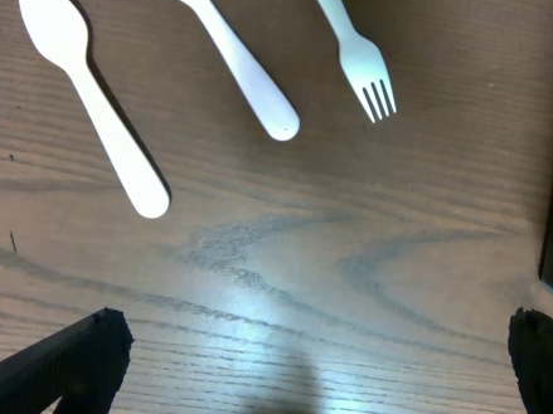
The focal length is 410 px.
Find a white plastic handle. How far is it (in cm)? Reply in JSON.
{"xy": [142, 185], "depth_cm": 26.2}
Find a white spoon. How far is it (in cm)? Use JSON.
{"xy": [51, 15], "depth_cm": 25.5}
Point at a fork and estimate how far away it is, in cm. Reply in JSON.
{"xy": [360, 61], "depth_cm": 26.0}
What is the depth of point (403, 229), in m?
0.273
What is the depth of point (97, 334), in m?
0.087
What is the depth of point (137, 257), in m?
0.265
